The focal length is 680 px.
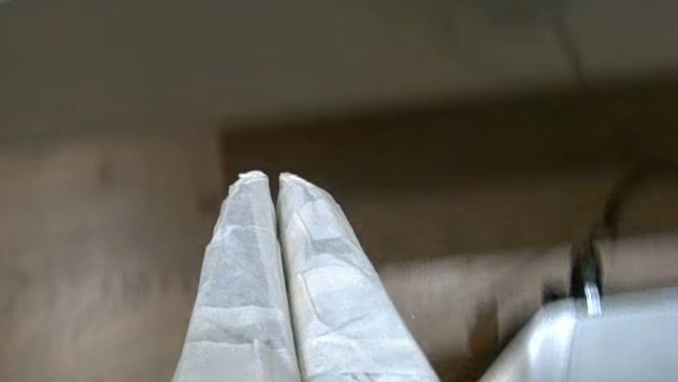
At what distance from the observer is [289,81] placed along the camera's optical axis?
17.91 inches

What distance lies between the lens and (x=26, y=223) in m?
0.850

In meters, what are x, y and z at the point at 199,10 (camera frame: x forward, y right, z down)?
(0.334, -0.069, -0.088)

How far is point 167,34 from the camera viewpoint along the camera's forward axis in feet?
1.162

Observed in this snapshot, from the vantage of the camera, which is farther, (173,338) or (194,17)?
(173,338)

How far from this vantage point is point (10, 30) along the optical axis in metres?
0.317

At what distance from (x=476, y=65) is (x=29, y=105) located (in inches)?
11.63

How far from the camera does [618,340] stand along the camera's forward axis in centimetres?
62.5

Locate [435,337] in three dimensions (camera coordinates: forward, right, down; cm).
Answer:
(86.3, 11.3, 18.1)

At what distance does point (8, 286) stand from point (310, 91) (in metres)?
0.573

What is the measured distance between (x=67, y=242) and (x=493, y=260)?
54.2 centimetres

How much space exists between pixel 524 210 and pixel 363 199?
0.198m

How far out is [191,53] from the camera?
15.16 inches

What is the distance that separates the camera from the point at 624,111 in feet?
3.080

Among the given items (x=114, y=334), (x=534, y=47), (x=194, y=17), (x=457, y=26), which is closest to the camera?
(x=194, y=17)

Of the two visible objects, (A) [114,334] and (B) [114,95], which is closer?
(B) [114,95]

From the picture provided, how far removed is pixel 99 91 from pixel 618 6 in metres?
0.303

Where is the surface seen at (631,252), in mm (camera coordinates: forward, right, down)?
(901, 345, 77)

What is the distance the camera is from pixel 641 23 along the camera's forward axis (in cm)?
45.0

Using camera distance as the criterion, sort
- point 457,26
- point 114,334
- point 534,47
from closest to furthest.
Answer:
point 457,26 → point 534,47 → point 114,334

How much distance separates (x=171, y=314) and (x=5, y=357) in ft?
0.736

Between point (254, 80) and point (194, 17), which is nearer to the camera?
point (194, 17)

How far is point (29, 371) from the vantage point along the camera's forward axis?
810mm
